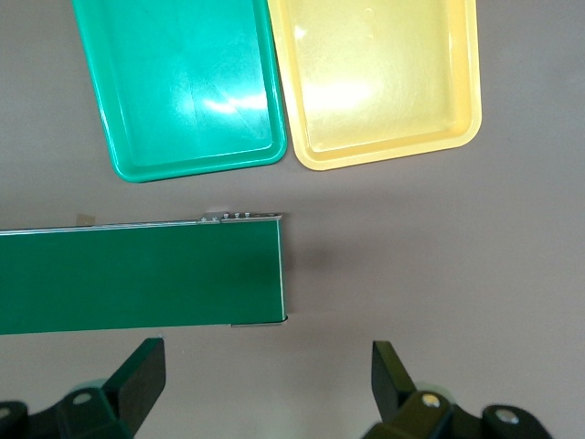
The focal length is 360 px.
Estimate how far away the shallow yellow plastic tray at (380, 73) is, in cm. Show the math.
Physical size ≈ 26.4 cm
Edges: (283, 85), (478, 75)
Apparent size = √((478 − 283)² + (85 − 75)²) = 195 px
Distance = focal length × physical size / apparent size = 360 × 26.4 / 195 = 48.7 cm
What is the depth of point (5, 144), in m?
0.52
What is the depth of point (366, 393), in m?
0.61
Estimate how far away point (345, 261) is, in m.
0.56
